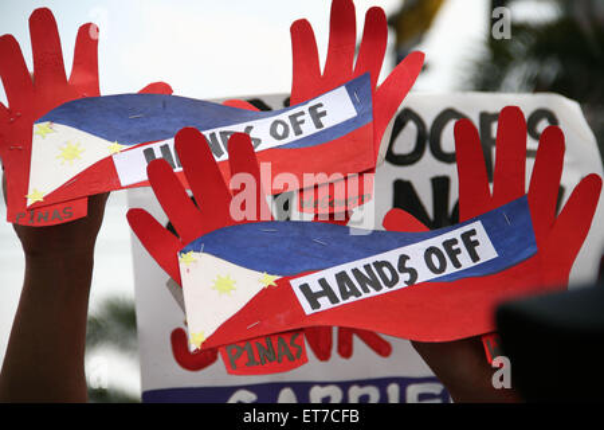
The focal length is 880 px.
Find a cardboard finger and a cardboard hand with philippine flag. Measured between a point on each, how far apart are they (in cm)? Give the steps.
Cardboard finger: at (546, 180), depth ~ 88.0 cm
Cardboard hand with philippine flag: at (346, 258), depth ~ 85.1 cm
Difference in the image plane ~ 21.6 cm
Depth difference = 88.0 - 85.1 = 2.9 cm
Straight-line distance = sqrt(difference in the image plane**2 + depth difference**2) = sqrt(21.6**2 + 2.9**2) = 21.8 cm
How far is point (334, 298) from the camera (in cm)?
84.5
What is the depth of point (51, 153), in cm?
90.9
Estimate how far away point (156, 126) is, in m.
0.92
